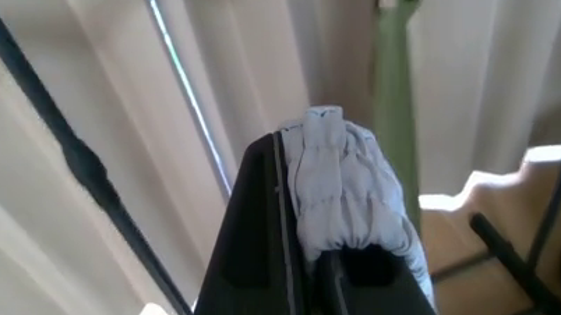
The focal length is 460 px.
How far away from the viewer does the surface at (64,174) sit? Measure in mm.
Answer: Estimated at 857 millimeters.
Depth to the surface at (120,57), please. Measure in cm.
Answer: Roughly 73.7 centimeters from the viewpoint.
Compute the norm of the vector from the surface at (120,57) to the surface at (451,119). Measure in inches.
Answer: Close to 30.1 inches.
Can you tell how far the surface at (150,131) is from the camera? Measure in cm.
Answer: Somewhere near 86.0 centimeters.
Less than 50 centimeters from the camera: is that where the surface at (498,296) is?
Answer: No
